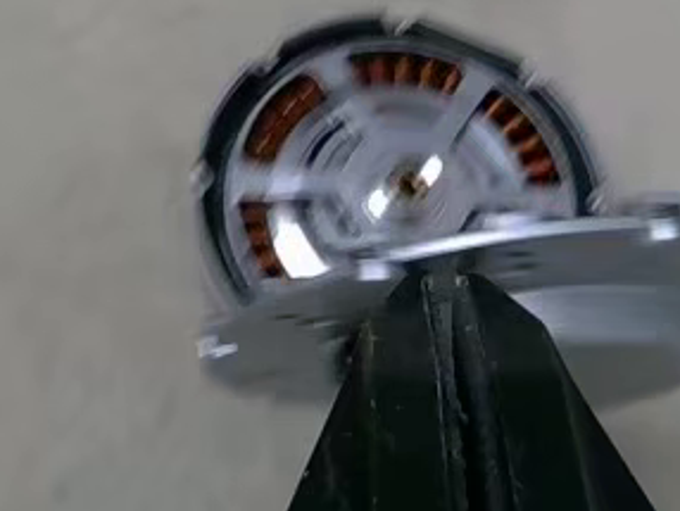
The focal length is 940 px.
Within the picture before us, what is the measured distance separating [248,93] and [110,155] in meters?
0.039

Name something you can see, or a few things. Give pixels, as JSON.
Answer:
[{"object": "spoked rotor", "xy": [386, 184]}]

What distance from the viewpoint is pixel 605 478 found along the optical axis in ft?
0.232

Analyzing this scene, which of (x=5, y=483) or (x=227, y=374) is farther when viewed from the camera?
(x=5, y=483)

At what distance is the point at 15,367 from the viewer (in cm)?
19.5

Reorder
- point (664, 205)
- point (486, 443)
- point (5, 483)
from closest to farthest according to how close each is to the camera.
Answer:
point (486, 443), point (664, 205), point (5, 483)

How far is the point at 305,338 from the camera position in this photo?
0.375 feet

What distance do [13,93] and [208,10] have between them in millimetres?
51

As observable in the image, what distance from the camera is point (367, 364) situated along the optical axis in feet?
0.262

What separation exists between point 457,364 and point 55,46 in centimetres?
16.9

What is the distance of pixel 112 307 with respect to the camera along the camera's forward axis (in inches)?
7.87

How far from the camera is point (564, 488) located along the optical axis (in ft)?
0.229

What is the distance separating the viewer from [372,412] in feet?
0.247

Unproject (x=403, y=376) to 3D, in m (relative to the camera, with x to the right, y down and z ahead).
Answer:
(0.005, 0.010, 0.079)

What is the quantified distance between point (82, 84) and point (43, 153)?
2.0cm

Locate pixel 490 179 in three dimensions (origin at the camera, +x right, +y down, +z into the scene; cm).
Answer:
(3.0, -1.6, 18.6)

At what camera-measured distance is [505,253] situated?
0.101 metres
